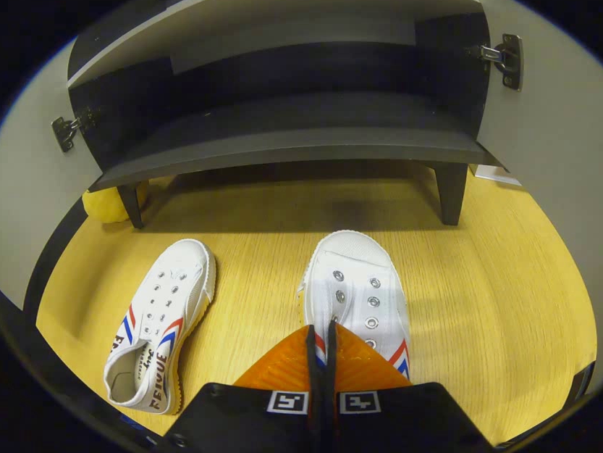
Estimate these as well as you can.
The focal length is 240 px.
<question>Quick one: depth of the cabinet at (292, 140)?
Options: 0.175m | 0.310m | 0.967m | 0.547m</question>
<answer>0.175m</answer>
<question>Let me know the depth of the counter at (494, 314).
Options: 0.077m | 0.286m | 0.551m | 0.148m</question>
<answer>0.148m</answer>
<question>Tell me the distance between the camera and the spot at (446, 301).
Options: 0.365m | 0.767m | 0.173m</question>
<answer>0.173m</answer>
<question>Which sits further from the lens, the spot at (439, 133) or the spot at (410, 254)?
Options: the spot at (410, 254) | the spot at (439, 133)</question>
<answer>the spot at (410, 254)</answer>
